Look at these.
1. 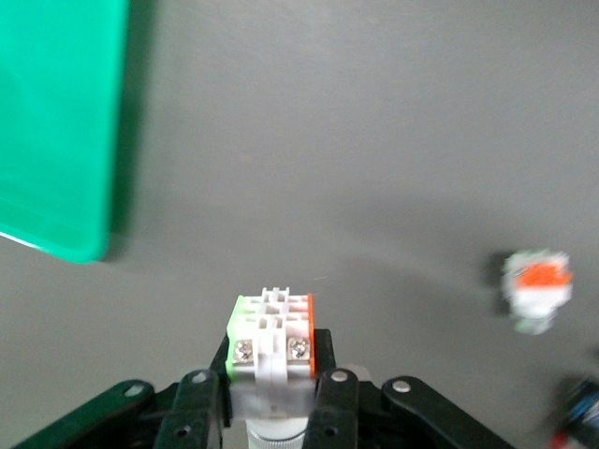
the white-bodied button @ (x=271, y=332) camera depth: 124 millimetres
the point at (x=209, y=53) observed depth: 305 millimetres
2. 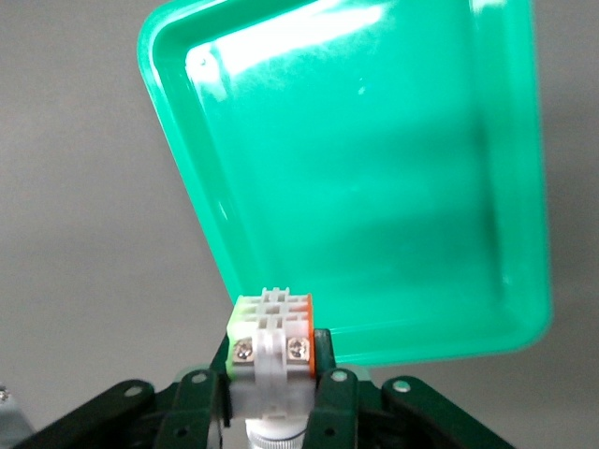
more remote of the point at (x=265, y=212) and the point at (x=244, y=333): The point at (x=265, y=212)
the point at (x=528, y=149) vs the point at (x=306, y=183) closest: The point at (x=528, y=149)
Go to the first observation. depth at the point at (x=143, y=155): 347 millimetres
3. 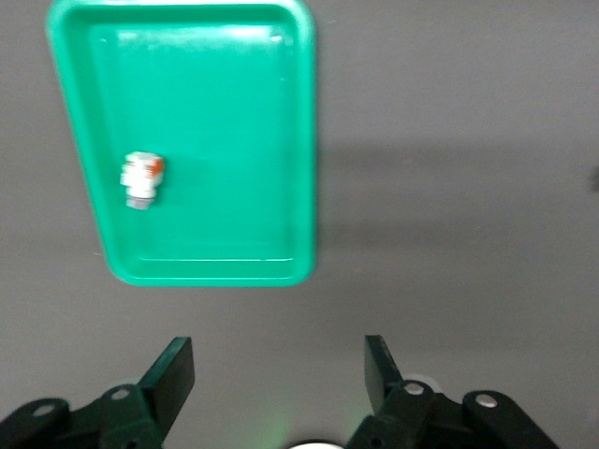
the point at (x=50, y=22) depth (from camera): 358 millimetres
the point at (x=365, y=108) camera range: 411 millimetres
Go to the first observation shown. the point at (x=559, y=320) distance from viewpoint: 310 millimetres
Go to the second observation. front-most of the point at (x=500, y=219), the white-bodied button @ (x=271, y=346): The white-bodied button @ (x=271, y=346)
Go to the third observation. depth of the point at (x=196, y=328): 540 millimetres
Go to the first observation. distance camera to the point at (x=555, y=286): 273 millimetres
